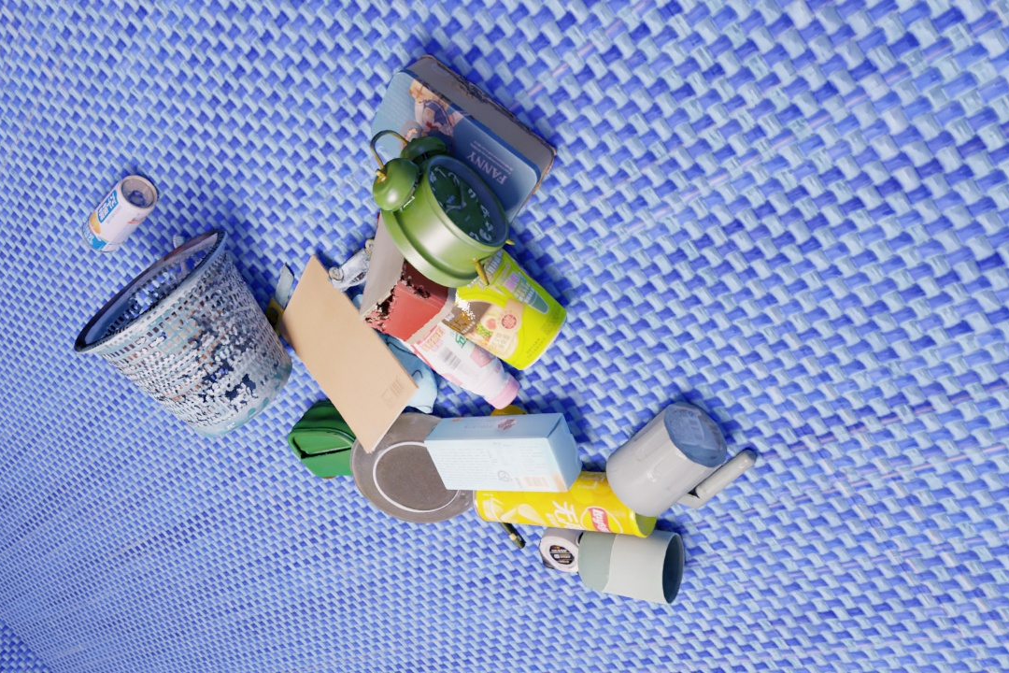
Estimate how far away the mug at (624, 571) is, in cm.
101.9
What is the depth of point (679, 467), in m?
0.864
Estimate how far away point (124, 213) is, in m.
1.117
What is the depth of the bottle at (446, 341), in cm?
96.3
